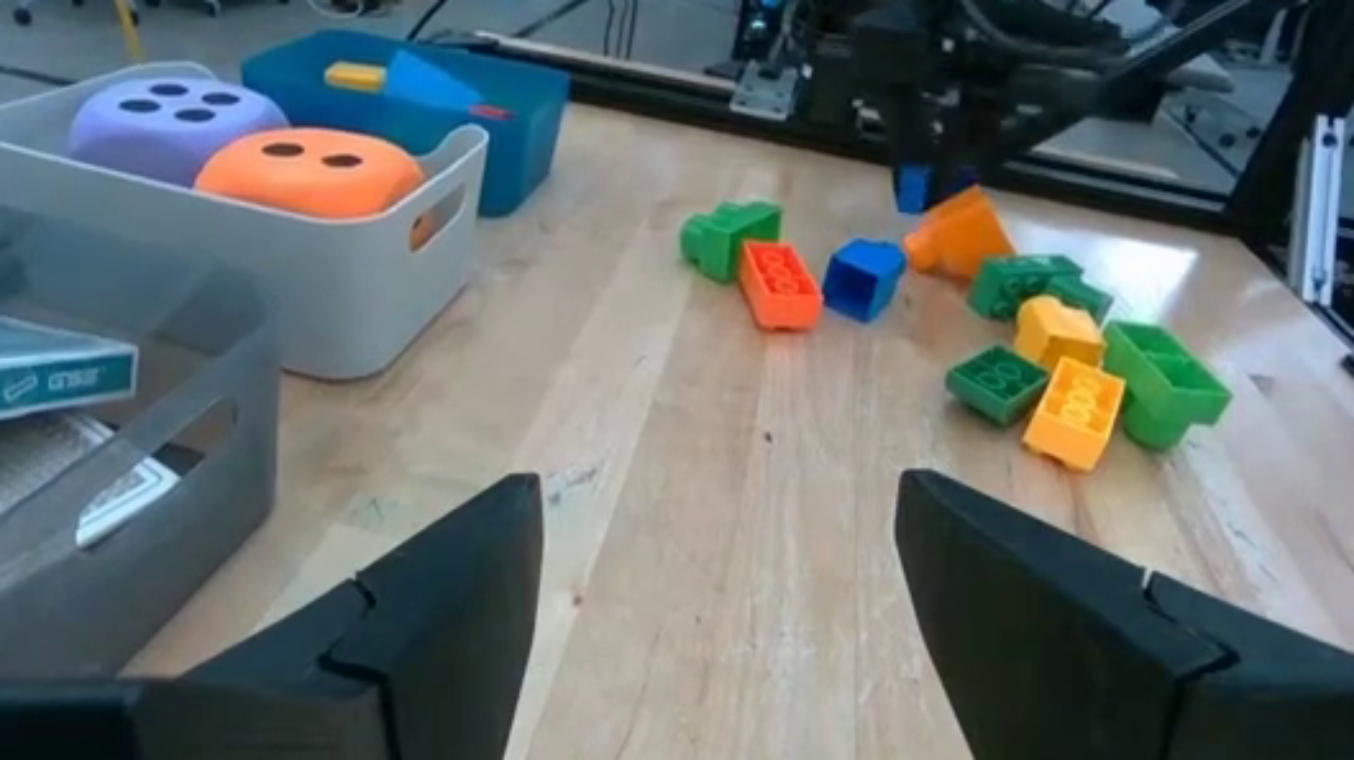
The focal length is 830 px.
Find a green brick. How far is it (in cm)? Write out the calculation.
Pixel: (994, 382)
Endpoints: (965, 363), (1033, 404)
Span in the image = sqrt((1033 - 965)^2 + (404 - 363)^2) = 79 px
True span ≈ 3.7 cm
Distance = focal length * true span / span in the image = 830 * 3.7 / 79 = 38.9 cm
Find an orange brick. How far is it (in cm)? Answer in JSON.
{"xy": [1073, 423], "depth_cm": 38.3}
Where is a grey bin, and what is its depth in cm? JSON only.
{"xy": [14, 605], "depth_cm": 20.0}
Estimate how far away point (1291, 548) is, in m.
0.36
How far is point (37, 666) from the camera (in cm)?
21.5
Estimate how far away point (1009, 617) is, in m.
0.08
